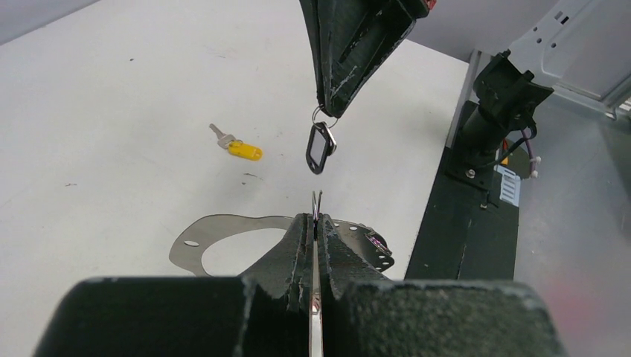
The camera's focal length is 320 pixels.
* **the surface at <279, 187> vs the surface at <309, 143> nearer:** the surface at <309, 143>
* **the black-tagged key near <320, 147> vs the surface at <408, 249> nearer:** the black-tagged key near <320, 147>
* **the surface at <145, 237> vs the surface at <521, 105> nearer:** the surface at <145, 237>
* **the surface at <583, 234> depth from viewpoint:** 46.4 centimetres
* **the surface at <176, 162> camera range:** 42.7 centimetres
